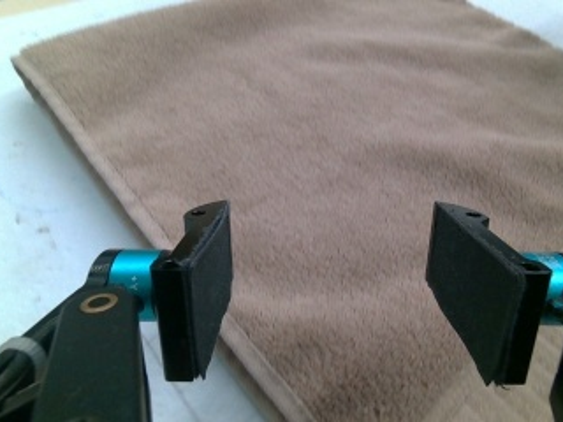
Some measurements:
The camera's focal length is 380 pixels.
Prompt: Can the camera see the tan towel right now?
Response: Yes

Prompt: Which is the far one, pixel (236, 389) or the white worktop at (0, 203)?
Response: The white worktop at (0, 203)

Prompt: What is the direct line distance between pixel (247, 94) and pixel (257, 299)?
Response: Approx. 143 mm

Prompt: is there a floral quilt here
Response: No

Prompt: From the camera, how far is pixel (32, 76)?
Response: Approx. 220 mm

